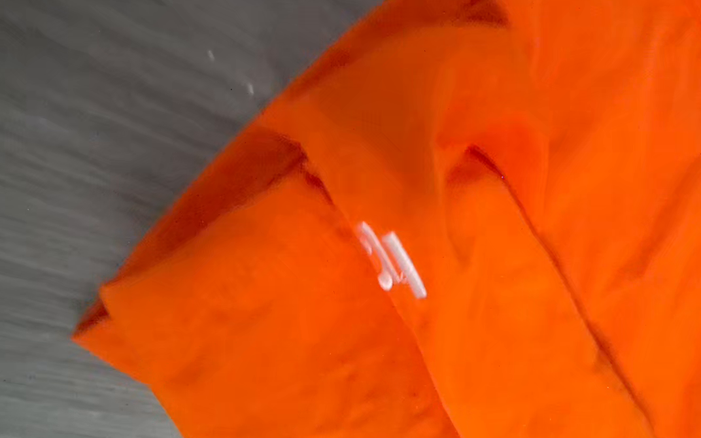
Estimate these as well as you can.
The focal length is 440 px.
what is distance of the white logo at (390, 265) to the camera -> Around 16.1 centimeters
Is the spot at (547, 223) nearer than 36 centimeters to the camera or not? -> Yes
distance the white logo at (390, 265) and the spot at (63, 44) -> Around 11.9 centimeters
